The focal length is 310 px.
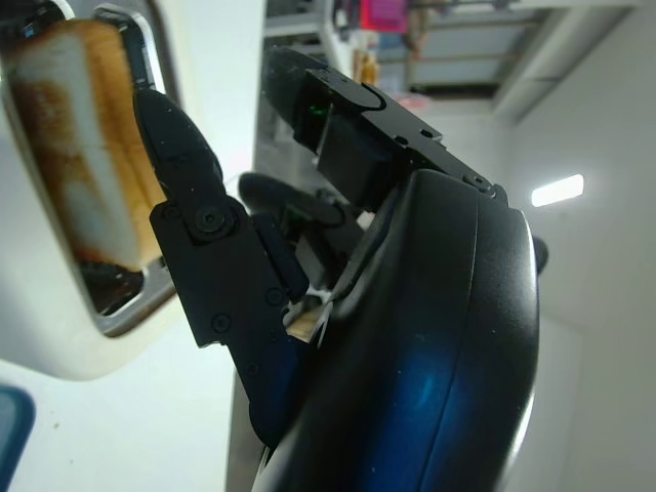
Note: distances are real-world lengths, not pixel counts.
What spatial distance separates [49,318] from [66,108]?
3.18 inches

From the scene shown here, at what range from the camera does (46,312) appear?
115mm

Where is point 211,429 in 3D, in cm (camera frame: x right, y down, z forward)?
(-20.4, 35.5, 58.1)

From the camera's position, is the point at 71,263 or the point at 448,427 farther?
the point at 71,263

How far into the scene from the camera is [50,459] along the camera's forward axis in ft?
0.920

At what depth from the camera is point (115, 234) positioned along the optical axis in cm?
13.5

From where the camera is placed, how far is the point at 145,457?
409mm

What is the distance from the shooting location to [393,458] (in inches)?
1.94

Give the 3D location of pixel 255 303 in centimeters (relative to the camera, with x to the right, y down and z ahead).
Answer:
(-1.5, 1.5, 7.3)

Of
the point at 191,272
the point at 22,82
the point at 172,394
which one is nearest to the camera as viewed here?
the point at 191,272

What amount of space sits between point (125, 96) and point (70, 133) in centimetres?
2.6

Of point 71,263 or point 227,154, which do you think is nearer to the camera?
point 71,263

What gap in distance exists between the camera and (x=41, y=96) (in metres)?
0.115

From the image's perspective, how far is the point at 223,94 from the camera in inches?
20.22

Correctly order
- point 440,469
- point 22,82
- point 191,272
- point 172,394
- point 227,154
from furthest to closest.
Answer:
point 227,154 → point 172,394 → point 22,82 → point 191,272 → point 440,469

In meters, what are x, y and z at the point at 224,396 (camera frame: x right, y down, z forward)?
(-0.190, 0.309, 0.619)

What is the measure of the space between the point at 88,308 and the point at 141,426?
367 mm

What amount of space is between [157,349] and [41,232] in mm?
355

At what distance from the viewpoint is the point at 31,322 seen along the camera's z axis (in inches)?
4.44

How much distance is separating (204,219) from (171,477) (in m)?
0.578

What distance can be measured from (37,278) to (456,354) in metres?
0.140

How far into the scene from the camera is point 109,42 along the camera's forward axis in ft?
0.389

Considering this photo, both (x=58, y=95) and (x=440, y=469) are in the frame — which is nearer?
(x=440, y=469)
